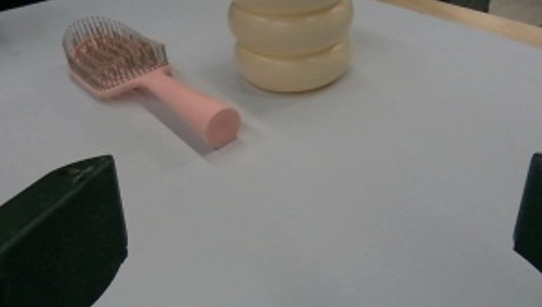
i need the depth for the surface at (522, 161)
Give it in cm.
24.8 cm

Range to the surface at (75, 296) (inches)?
2.8 in

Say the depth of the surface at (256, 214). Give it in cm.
23.4 cm

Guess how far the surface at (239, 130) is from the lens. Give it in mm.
302 mm

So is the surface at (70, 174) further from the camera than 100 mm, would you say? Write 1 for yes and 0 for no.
0

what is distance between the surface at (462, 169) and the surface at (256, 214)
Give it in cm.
13.5 cm

